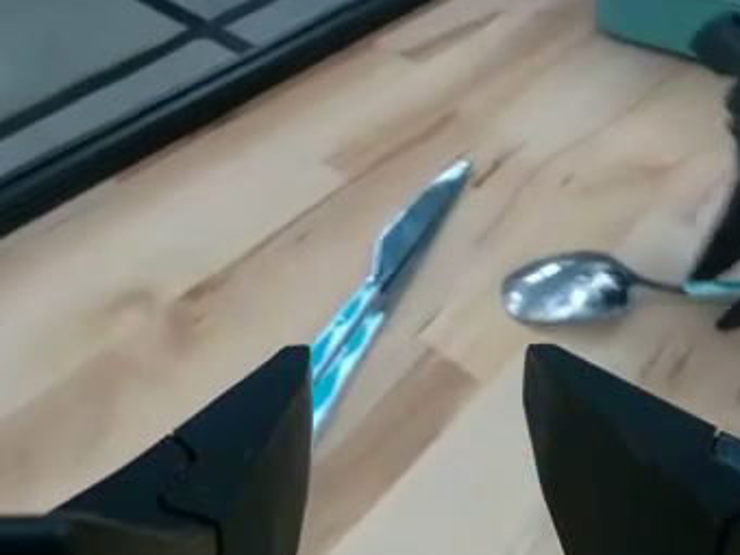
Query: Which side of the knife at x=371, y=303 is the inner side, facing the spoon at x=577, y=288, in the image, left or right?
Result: Right
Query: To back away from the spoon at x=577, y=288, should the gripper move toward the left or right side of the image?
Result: Left
